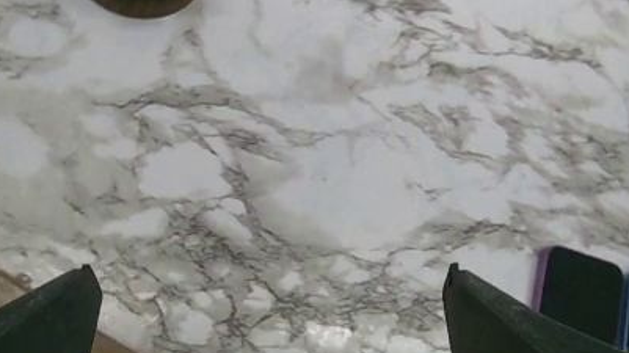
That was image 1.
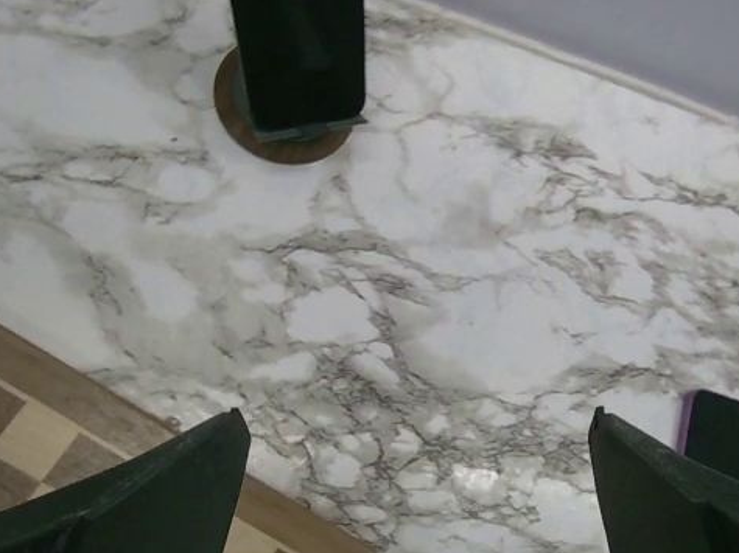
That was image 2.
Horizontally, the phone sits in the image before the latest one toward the right.
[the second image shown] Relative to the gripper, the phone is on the right.
